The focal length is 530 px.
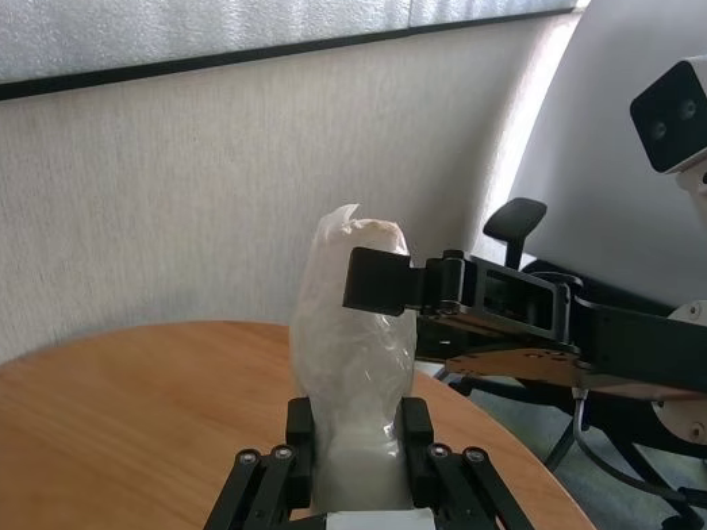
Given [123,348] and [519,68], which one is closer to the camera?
[123,348]

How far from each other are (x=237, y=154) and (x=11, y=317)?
0.938 feet

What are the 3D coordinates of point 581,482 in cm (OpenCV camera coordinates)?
(57.5, 54.7, 135.9)

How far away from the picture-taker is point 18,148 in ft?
1.345

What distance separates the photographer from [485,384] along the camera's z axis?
4.658ft

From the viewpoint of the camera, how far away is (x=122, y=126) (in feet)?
1.563

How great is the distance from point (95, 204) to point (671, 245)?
112.6cm

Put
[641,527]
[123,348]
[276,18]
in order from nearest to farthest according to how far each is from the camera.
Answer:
[123,348], [276,18], [641,527]

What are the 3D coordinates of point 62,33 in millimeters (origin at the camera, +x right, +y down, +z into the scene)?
(-217, -173, 383)

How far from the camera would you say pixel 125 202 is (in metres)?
0.510

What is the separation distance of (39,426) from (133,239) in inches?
7.87

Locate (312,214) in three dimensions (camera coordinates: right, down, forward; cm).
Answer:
(-5.9, -7.4, 77.0)

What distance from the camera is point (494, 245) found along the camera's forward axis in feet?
5.014

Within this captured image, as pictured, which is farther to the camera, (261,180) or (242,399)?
(261,180)

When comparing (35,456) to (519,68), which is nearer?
(35,456)

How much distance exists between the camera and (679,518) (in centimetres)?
125.3

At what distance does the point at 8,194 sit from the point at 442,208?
0.865 metres

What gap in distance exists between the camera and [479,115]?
1.099 m

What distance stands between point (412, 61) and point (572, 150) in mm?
584

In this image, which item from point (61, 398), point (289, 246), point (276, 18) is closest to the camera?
point (61, 398)

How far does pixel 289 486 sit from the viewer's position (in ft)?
0.448

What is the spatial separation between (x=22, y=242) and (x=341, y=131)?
1.440 feet

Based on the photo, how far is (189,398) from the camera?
456 millimetres
